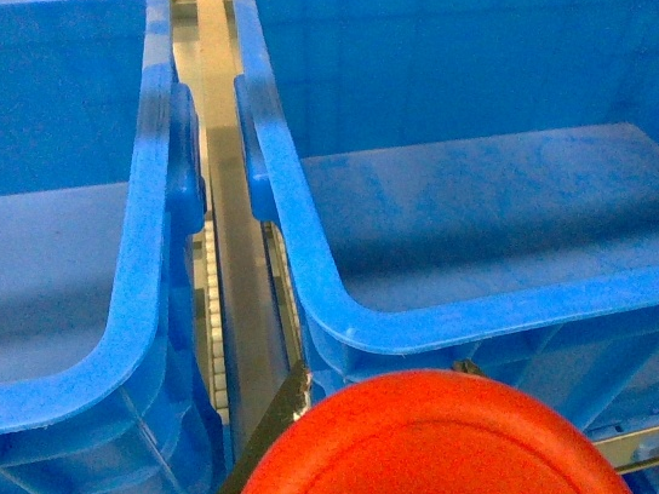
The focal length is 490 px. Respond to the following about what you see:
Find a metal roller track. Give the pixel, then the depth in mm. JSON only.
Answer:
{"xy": [227, 246], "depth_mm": 372}

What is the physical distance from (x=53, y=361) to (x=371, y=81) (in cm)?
32.3

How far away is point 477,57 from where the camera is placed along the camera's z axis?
431 mm

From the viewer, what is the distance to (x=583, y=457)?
2.67 inches

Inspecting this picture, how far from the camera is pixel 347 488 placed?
6.6 centimetres

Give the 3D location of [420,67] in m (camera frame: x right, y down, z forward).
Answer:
(0.078, -0.153, 0.425)

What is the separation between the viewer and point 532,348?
167 millimetres

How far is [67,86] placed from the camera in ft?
1.208

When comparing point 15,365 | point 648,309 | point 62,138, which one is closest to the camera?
point 648,309

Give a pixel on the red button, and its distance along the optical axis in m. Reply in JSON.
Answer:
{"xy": [439, 477], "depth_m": 0.067}

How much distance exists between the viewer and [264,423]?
7.6 centimetres

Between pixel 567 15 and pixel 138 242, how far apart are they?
1.363 ft

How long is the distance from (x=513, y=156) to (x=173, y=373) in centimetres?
40.2

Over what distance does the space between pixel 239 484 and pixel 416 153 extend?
44.1cm

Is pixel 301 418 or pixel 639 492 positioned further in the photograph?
pixel 639 492

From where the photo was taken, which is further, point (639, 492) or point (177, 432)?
point (639, 492)

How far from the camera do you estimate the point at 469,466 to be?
69 mm

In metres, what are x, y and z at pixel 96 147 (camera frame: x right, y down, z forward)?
(-0.189, -0.081, 0.406)

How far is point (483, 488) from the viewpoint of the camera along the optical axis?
2.66 inches
